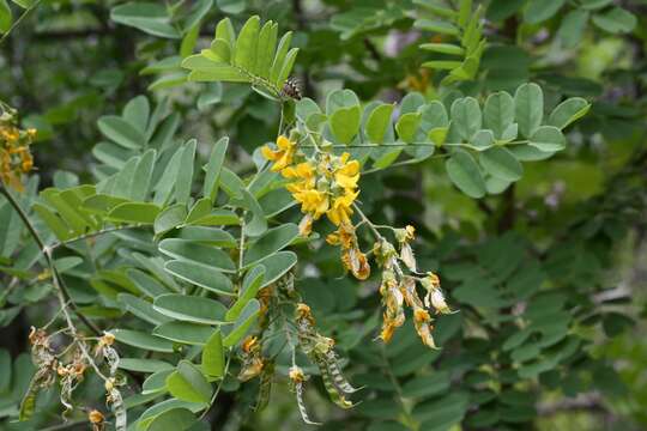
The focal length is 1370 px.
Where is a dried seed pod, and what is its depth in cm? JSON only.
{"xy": [265, 386], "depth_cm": 64.5}
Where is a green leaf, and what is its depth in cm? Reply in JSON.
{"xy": [197, 254], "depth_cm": 64.5}
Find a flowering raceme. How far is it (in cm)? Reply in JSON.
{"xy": [338, 207], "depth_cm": 60.8}
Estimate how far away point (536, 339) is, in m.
0.815
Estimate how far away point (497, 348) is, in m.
0.854
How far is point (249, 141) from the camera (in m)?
0.845
